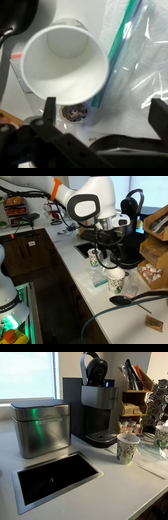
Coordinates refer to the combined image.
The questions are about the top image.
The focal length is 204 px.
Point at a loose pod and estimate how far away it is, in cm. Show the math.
Pixel: (75, 113)
Edges: (60, 116), (91, 111)
Span in the image = sqrt((91 - 60)^2 + (116 - 111)^2) = 31 px
True span: about 4.8 cm
Distance = focal length * true span / span in the image = 204 * 4.8 / 31 = 31.6 cm
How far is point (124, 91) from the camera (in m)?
0.34
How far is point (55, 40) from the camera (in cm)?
28.8
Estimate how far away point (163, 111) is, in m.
0.14
